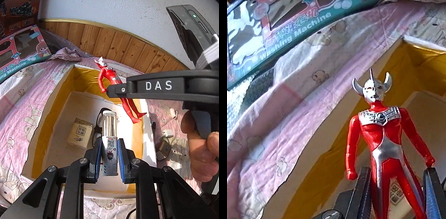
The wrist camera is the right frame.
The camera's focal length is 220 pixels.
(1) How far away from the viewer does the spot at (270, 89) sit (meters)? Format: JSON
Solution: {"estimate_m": 0.459}
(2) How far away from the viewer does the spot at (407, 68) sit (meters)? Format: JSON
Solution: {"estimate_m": 0.286}
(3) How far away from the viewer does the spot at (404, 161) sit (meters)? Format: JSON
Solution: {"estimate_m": 0.106}
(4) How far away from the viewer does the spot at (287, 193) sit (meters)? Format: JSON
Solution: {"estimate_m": 0.240}
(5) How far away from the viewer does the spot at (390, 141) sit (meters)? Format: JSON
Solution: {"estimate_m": 0.110}
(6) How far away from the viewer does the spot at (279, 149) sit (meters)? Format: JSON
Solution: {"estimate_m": 0.422}
